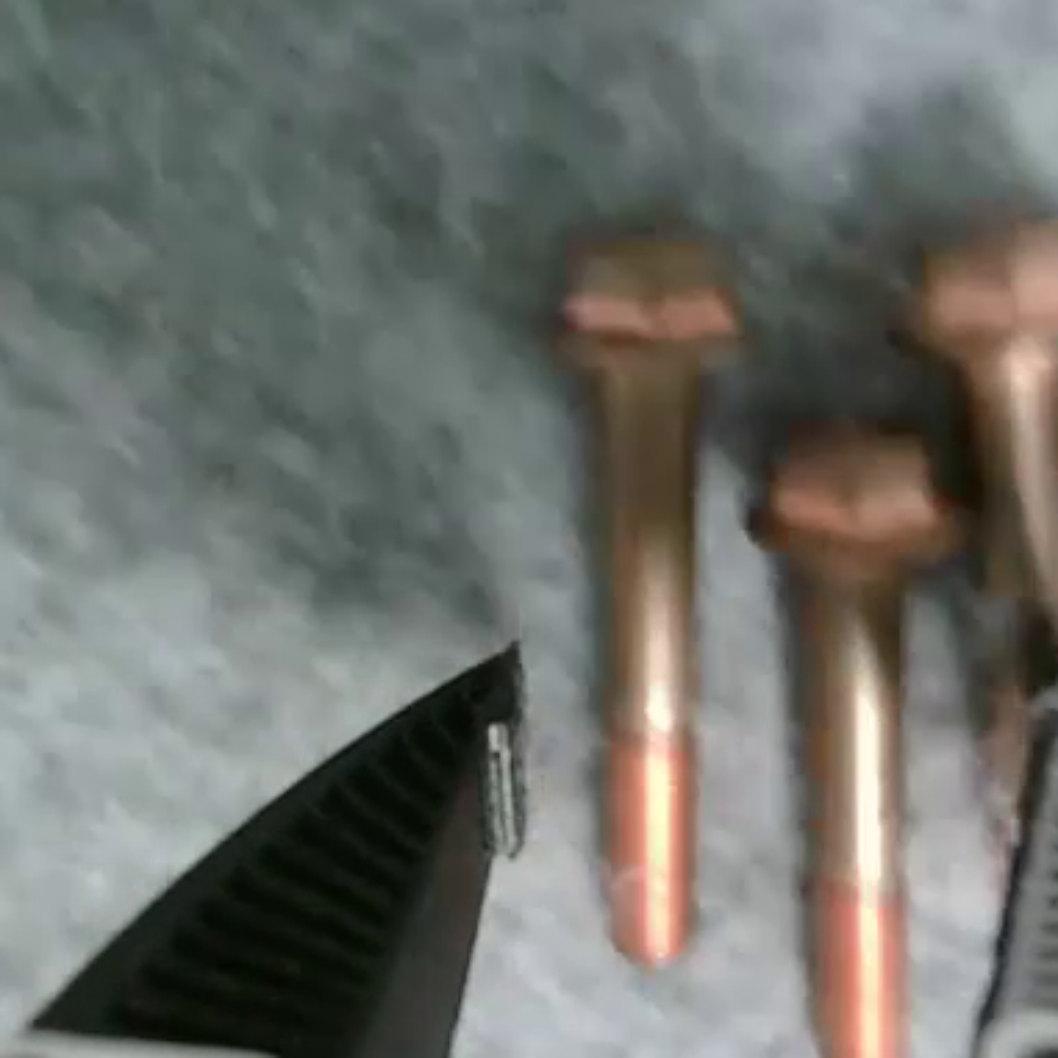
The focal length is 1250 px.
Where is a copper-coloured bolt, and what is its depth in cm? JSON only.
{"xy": [651, 306], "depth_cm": 11.4}
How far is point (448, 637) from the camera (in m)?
0.126
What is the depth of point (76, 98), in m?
0.111
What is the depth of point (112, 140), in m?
0.112
